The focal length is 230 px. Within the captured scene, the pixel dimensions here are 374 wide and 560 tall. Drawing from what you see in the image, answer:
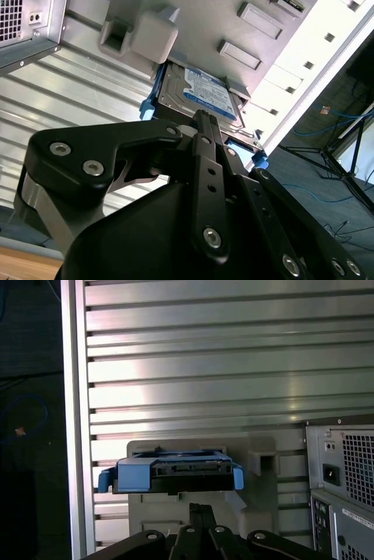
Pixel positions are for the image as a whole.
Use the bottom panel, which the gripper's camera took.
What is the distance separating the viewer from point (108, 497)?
1.120 ft

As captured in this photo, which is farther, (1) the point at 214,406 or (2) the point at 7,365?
(2) the point at 7,365

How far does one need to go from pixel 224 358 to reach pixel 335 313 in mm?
183

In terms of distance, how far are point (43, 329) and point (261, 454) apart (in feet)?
4.346

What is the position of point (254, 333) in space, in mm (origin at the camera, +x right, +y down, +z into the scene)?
(102, -135, 347)

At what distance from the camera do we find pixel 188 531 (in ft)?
0.357

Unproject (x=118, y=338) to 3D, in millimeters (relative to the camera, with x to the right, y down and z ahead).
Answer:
(-105, -128, 350)

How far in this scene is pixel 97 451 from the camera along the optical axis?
0.344m

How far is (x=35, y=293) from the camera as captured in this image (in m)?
1.190

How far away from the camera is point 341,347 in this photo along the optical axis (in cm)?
34.6

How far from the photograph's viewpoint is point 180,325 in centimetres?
34.9

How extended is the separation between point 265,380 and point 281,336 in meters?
0.071

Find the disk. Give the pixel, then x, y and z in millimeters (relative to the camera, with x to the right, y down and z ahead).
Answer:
(172, 475), at (-12, 43, 189)

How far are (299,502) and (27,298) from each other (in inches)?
59.74

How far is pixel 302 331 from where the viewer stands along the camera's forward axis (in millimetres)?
347

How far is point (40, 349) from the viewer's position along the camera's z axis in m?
1.171

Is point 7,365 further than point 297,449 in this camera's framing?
Yes

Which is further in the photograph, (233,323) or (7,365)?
(7,365)
